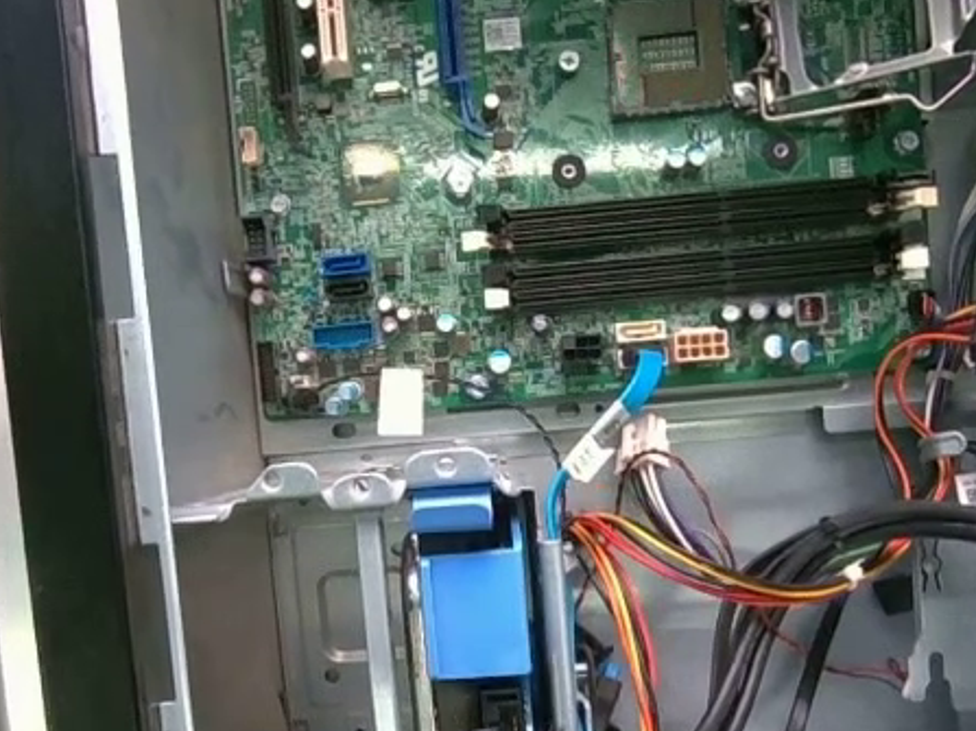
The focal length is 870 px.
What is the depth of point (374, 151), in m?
0.315
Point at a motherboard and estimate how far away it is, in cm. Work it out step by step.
Location: (516, 175)
Opposite edges: (238, 175), (922, 137)
Apparent span = sqrt((922 - 238)**2 + (175 - 137)**2) = 685 px
Physical span ~ 24.6 cm
Depth = focal length * physical span / apparent span = 870 * 24.6 / 685 = 31.2 cm
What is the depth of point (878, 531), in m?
0.264
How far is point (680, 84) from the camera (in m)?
0.308
